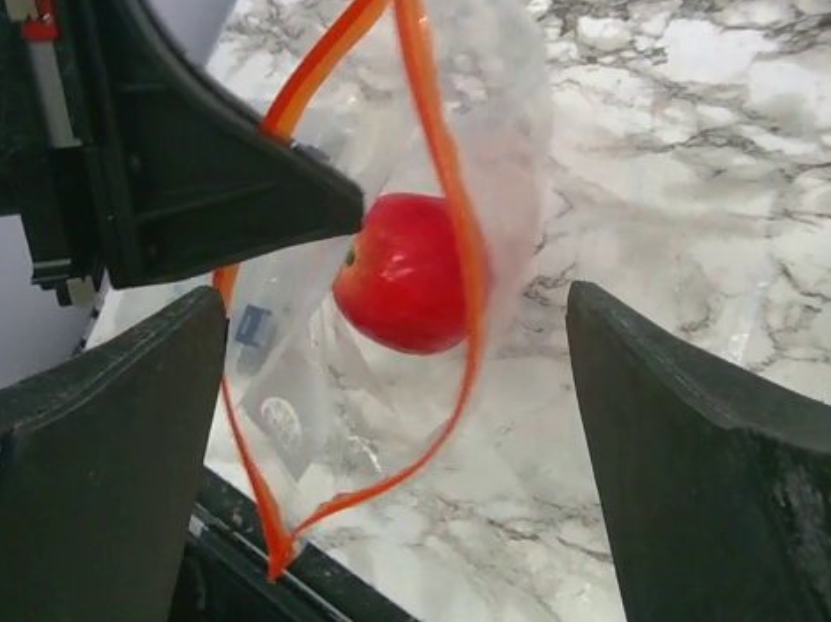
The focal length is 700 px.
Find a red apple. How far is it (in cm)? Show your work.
Position in the image: (400, 285)
Opposite edges: (399, 193), (399, 350)
Apparent span = 350 - 193 = 157 px
Physical span ≈ 7.8 cm
Depth = focal length * physical span / apparent span = 700 * 7.8 / 157 = 34.8 cm
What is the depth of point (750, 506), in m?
0.066
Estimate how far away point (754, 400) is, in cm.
8.3
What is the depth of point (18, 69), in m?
0.176
